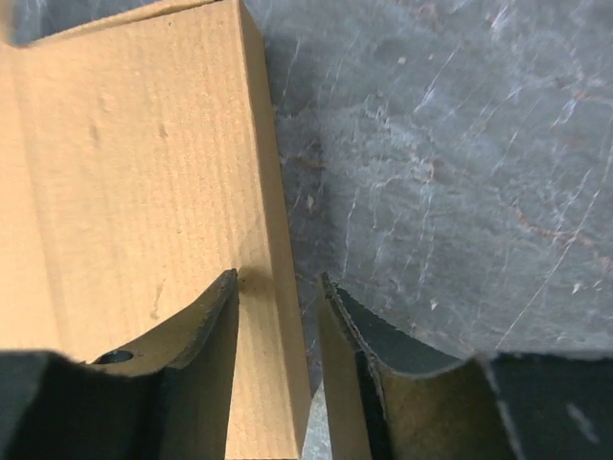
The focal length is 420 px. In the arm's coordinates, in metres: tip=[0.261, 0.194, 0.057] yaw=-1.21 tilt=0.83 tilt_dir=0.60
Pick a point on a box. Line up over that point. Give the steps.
Box: pixel (102, 139)
Going straight down, the gripper lands at: (281, 274)
Offset right in the picture ≈ -0.074 m
Offset up in the picture ≈ 0.051 m
Picture right, in the arm's axes = (cos(yaw), sin(yaw)) = (cos(-1.21), sin(-1.21)) = (0.353, -0.936)
Picture up, in the arm's axes = (-sin(yaw), cos(yaw)) = (0.936, 0.353)
Move = offset right × picture right + offset up × picture up = -0.074 × (0.353, -0.936) + 0.051 × (0.936, 0.353) = (0.022, 0.087) m
Goal = tip + move = (0.261, 0.194) + (0.022, 0.087) = (0.283, 0.281) m
Length of the move = √(0.022² + 0.087²) = 0.090 m
Lined up before the move (within 0.02 m)? 0.090 ≥ 0.02, so no
